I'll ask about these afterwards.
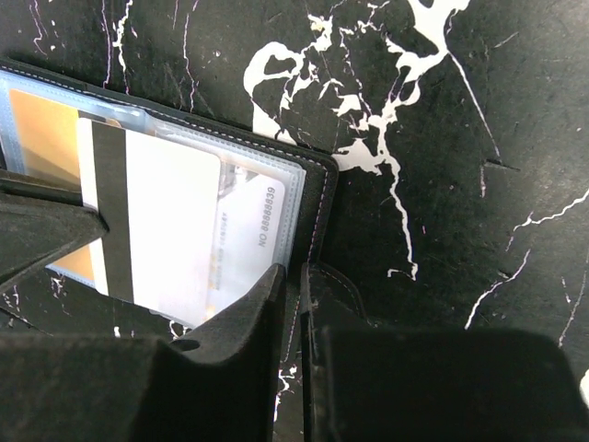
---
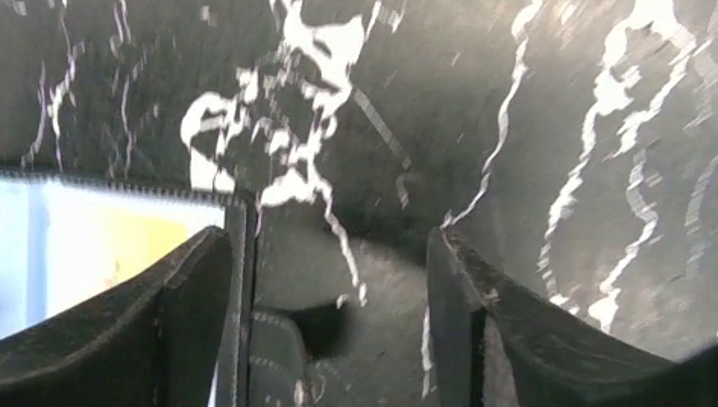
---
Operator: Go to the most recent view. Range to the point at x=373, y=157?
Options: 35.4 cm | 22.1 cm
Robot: 22.1 cm
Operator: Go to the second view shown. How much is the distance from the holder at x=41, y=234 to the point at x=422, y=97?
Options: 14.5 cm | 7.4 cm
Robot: 14.5 cm
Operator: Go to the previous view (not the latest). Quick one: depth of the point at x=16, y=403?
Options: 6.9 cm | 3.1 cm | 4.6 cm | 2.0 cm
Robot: 3.1 cm
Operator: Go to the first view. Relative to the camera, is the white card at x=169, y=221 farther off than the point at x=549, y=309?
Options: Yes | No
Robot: Yes
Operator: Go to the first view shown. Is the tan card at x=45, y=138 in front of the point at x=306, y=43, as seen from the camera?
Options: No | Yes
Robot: No
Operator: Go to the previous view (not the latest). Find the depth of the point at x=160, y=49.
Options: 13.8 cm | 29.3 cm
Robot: 13.8 cm
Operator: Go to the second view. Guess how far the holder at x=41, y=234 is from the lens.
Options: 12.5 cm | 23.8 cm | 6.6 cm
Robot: 23.8 cm
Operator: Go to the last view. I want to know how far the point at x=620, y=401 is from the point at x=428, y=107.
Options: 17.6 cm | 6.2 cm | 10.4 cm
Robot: 17.6 cm
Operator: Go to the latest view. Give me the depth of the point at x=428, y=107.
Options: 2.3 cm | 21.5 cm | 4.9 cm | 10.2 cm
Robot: 21.5 cm
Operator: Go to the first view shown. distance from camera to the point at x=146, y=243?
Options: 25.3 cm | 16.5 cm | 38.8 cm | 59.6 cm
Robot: 16.5 cm
